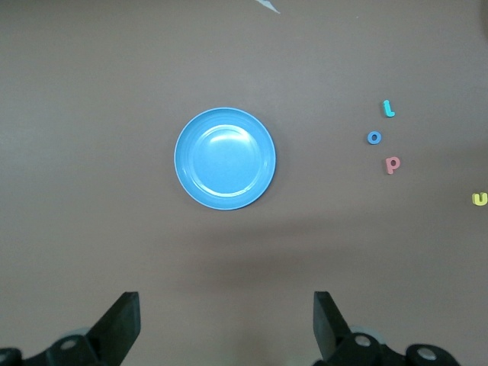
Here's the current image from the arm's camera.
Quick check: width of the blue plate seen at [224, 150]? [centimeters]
19.7
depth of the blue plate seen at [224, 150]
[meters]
0.585
